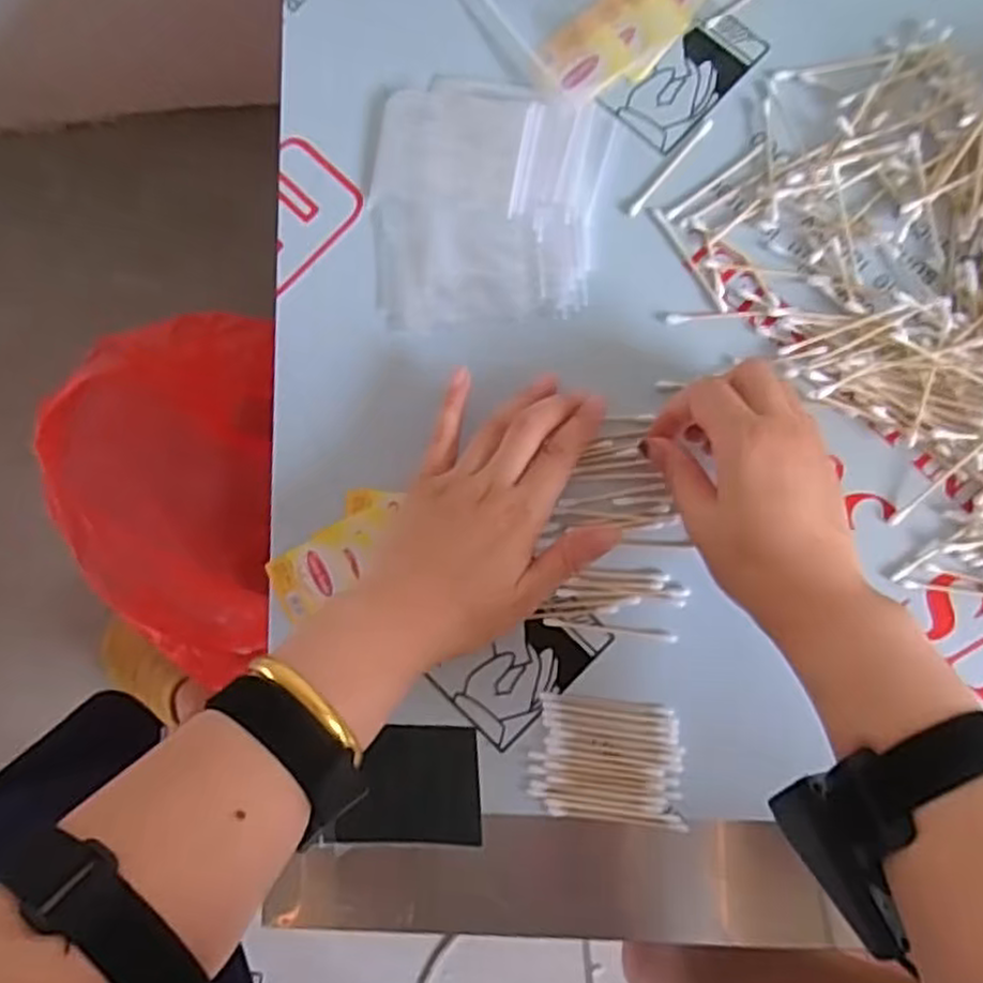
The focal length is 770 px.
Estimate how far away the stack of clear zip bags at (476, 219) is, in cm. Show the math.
Opposite edges: (460, 79), (460, 324)
Actual span ≈ 14.5 cm
Apparent span = 324 − 79 = 245 px
Depth = focal length × actual span ÷ apparent span = 770 × 14.5 ÷ 245 = 45.6 cm
